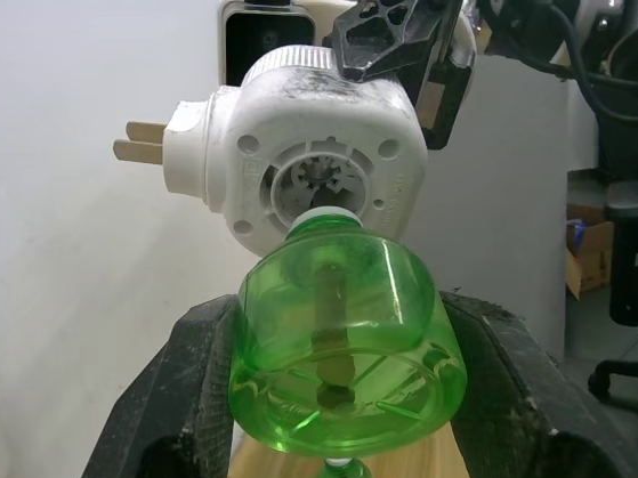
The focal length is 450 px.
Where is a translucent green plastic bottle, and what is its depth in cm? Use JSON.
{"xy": [348, 370], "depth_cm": 7.7}
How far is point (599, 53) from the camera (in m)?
0.261
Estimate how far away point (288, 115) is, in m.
0.108
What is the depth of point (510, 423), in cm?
6.4
